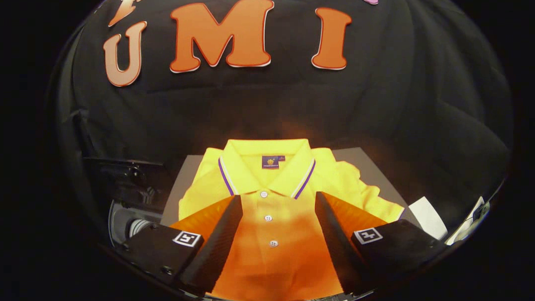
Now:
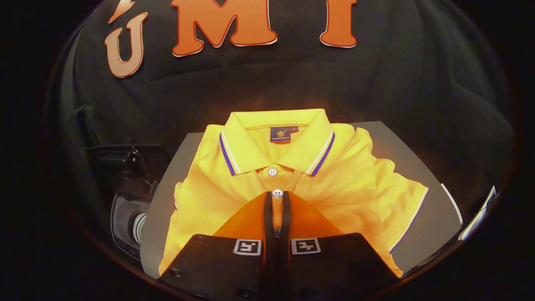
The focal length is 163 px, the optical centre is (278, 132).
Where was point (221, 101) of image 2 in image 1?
[215, 120]
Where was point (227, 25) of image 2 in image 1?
[224, 44]
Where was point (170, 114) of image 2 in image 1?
[165, 128]
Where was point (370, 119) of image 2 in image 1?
[355, 137]
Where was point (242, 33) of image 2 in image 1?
[237, 53]
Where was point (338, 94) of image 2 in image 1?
[325, 115]
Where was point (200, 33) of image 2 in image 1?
[197, 50]
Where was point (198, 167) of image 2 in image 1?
[198, 186]
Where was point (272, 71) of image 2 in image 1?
[264, 92]
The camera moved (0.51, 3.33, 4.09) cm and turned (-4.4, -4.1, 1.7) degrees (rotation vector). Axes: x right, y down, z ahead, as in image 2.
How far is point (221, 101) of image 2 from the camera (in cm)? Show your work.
In image 1: (215, 120)
Lens distortion: too large to triangulate
Depth ≈ 60.6 cm
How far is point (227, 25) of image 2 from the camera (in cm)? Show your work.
In image 1: (224, 44)
Lens distortion: too large to triangulate
Depth ≈ 41.9 cm
